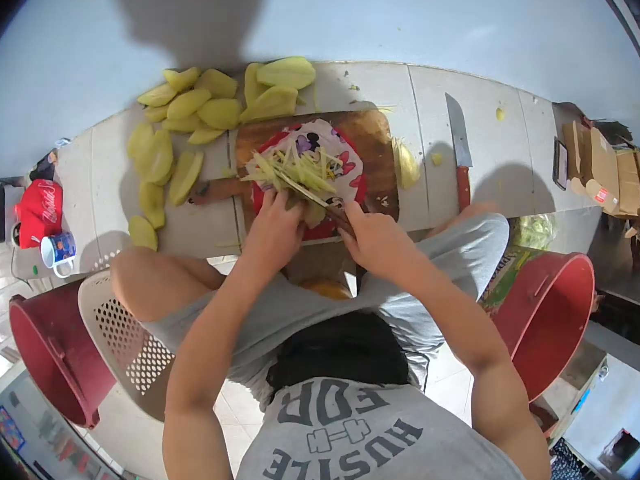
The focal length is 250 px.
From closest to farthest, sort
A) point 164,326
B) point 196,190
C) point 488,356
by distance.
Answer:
point 488,356 < point 164,326 < point 196,190

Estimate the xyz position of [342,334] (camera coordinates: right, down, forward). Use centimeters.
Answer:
(3.7, 16.0, 40.4)

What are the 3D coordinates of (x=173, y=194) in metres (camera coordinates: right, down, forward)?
(-0.298, -0.091, 0.442)

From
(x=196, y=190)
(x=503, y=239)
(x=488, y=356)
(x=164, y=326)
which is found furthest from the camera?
(x=196, y=190)

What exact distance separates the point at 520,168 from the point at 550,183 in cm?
20.9

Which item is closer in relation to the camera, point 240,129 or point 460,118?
point 240,129

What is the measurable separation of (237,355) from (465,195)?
1.862ft

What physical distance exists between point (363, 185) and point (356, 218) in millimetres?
133

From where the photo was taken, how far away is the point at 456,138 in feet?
1.567

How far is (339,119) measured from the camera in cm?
42.4

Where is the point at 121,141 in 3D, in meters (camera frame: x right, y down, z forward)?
(-0.442, -0.215, 0.393)

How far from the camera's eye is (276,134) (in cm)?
41.5

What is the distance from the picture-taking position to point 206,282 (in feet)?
1.333

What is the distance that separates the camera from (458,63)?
44.2 centimetres

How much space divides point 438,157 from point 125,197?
0.689 meters

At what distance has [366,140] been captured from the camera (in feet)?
1.424

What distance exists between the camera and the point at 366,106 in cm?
45.2

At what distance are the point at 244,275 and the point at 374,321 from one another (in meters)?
0.245

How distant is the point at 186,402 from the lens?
0.239 meters

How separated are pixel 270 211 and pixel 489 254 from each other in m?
0.375

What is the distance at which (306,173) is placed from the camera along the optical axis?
16.74 inches

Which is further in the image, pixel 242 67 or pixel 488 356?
pixel 242 67
